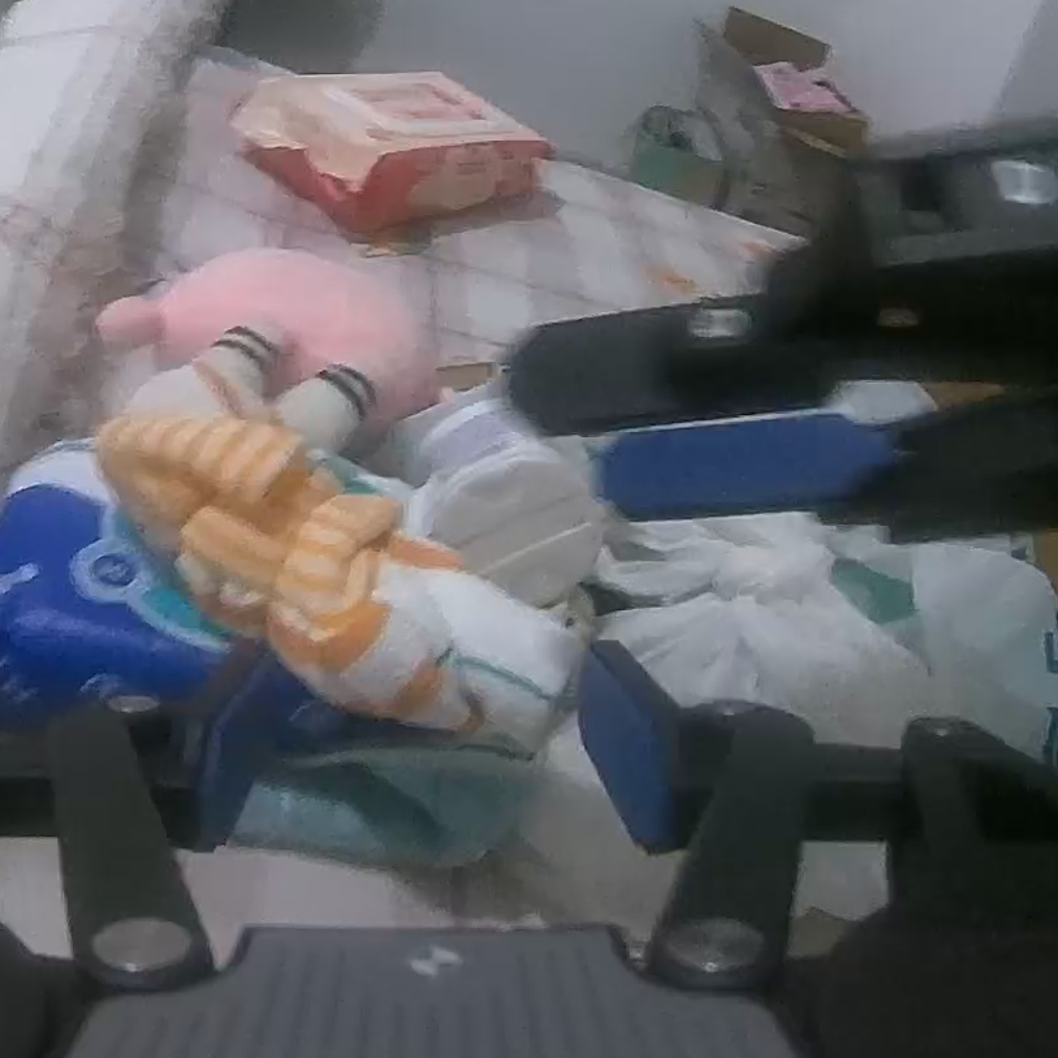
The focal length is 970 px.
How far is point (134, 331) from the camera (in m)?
0.310
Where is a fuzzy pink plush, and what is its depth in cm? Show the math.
Position in the image: (331, 314)
Edges: (165, 286), (436, 371)
Span in the image = √((436 - 165)² + (371 - 286)²) = 284 px
Physical span ≈ 9.9 cm
Depth = focal length × physical span / span in the image = 970 × 9.9 / 284 = 33.8 cm
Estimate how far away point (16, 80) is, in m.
0.432
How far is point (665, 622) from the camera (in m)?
0.270
